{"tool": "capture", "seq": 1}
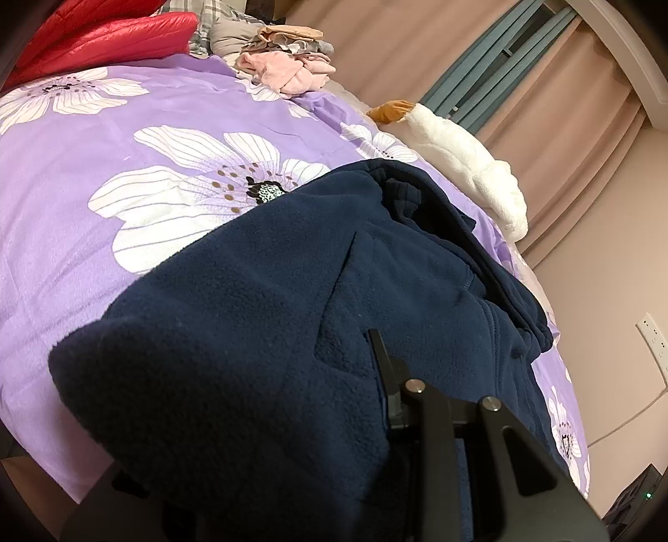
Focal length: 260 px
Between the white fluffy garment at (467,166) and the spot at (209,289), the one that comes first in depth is the spot at (209,289).
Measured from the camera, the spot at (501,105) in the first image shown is 90.8 centimeters away.
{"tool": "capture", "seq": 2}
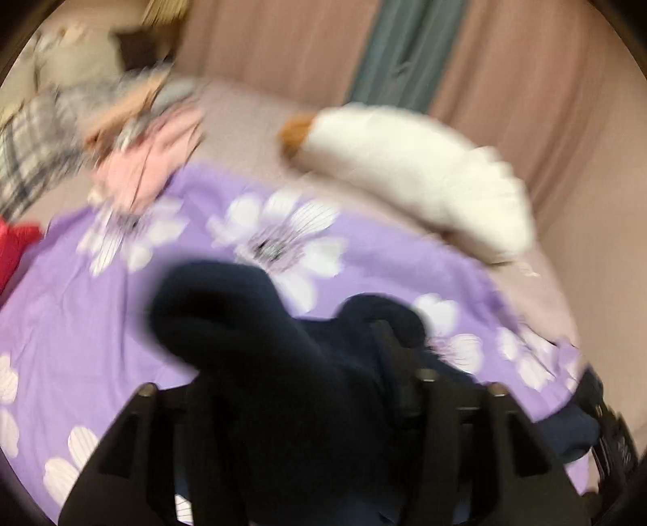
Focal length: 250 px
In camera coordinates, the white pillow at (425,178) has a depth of 36.6 centimeters.
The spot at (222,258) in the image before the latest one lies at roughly 9.0 centimeters from the camera.
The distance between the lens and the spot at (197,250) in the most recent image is 35.5 centimeters.
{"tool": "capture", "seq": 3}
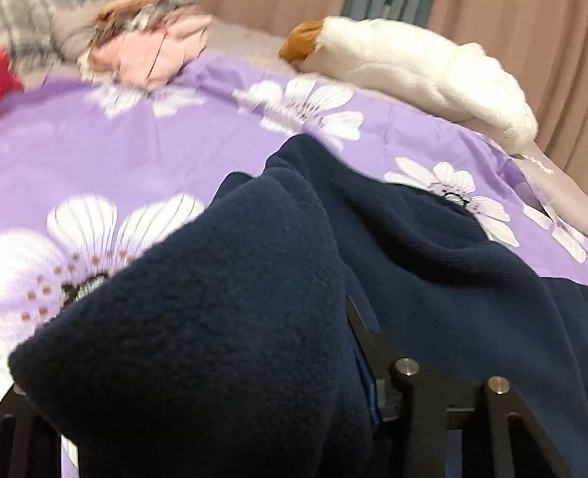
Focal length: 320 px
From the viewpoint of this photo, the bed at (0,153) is 24.5 centimeters away.
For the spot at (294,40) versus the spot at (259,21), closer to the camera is the spot at (294,40).
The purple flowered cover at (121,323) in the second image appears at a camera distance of 23.1 centimeters.
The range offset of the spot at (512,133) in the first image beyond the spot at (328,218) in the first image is 81.1 centimeters.
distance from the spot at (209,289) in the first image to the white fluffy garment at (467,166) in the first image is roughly 70.3 centimeters
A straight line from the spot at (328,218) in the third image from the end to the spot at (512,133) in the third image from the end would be 144.1 centimeters long.
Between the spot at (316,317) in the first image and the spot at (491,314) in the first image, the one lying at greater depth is the spot at (491,314) in the first image.
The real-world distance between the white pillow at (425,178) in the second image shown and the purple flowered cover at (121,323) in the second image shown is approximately 49.4 centimeters.
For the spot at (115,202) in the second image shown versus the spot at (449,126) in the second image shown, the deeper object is the spot at (449,126) in the second image shown.
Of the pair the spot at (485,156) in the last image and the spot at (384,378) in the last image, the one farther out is the spot at (485,156) in the last image.
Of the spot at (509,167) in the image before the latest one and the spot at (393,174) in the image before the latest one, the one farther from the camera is the spot at (509,167) in the image before the latest one.
